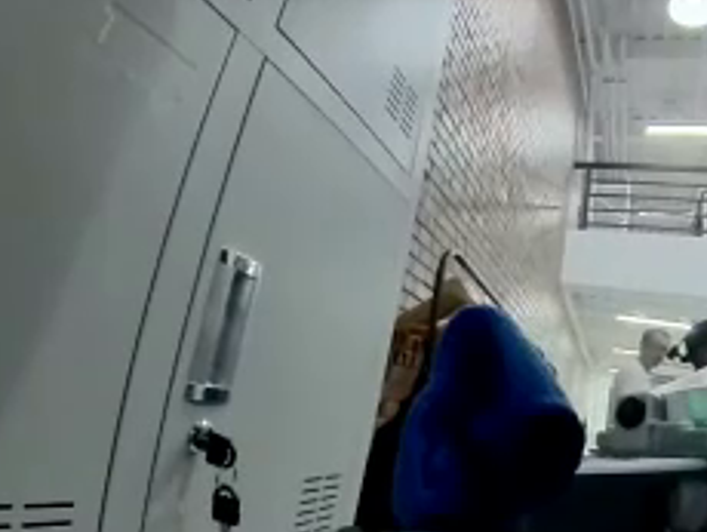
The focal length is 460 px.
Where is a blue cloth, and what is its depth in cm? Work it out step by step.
Location: (496, 441)
Edge pixels: (410, 414), (581, 431)
Size in pixels = √((581 - 410)² + (431 - 414)²) = 172 px
True size ≈ 4.6 cm
Depth = focal length × true size / size in pixels = 460 × 4.6 / 172 = 12.3 cm
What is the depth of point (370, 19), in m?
0.44
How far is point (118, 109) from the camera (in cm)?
23.2
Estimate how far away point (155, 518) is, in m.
0.28
